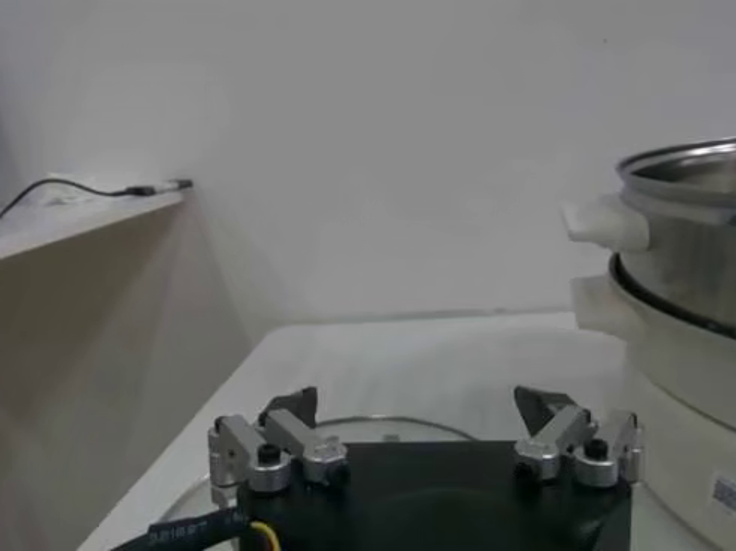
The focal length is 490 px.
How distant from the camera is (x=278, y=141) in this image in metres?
0.65

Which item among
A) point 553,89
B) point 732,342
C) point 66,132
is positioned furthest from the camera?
point 66,132

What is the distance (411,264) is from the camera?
667mm

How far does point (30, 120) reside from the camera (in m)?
0.71

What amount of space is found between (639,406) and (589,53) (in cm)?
41.1

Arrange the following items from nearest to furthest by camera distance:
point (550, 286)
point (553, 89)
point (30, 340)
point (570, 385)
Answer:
point (570, 385), point (553, 89), point (550, 286), point (30, 340)

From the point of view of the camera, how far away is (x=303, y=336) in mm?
673

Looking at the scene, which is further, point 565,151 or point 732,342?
point 565,151

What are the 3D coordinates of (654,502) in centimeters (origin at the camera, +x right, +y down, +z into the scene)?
(19.6, 15.5, 32.3)

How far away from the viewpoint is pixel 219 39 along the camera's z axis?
0.62 m

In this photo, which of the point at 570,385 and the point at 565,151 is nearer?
the point at 570,385

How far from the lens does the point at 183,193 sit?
70.0 centimetres

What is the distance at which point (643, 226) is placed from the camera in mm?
276

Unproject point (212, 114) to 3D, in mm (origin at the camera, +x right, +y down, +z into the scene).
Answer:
(-204, -211, 657)

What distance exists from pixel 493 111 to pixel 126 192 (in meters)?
0.47

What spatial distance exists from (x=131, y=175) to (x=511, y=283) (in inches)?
21.63

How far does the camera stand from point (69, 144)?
71.1 centimetres

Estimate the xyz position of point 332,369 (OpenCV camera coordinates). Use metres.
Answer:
(-0.041, 0.110, 0.579)

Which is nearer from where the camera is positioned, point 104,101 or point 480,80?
point 480,80

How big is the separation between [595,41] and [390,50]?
23.3 cm

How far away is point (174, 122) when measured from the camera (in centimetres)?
67.0

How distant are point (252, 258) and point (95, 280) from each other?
0.26 metres

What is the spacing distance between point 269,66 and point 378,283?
1.025 feet
